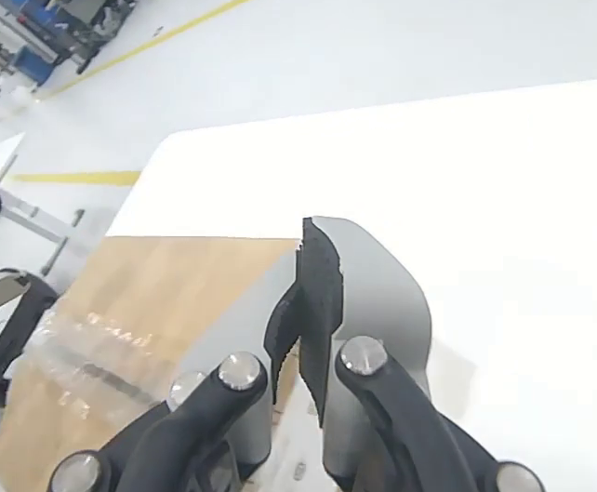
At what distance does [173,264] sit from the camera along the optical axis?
34.5 cm

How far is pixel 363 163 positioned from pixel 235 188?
0.232 metres

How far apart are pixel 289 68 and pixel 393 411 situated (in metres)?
2.148

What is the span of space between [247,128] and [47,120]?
5.126 metres

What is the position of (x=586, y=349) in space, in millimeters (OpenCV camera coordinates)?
(191, 69, 287)

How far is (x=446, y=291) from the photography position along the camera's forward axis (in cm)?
37.4

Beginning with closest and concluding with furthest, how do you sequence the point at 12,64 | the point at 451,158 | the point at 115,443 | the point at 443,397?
the point at 115,443
the point at 443,397
the point at 451,158
the point at 12,64

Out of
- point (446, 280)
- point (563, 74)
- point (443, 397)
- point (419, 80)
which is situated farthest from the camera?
point (419, 80)

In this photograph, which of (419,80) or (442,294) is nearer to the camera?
(442,294)

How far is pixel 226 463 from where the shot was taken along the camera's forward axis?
81mm

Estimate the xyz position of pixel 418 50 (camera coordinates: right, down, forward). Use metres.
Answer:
(0.406, -0.674, 1.535)

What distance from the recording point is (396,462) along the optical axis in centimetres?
7.2

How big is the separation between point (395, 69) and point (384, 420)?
165.7 centimetres

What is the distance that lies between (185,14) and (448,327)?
388.8cm

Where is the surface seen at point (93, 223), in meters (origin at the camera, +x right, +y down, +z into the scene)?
(-1.225, -0.128, 2.649)

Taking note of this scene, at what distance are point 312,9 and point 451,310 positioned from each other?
86.45 inches

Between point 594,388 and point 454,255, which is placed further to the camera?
point 454,255

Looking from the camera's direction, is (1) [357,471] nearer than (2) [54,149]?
Yes

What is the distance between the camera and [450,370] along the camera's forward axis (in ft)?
1.118

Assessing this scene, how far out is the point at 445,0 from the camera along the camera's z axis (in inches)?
61.93

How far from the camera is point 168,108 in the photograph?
278.9 centimetres

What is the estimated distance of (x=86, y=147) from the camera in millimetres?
3483

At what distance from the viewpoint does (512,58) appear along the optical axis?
125.5 centimetres
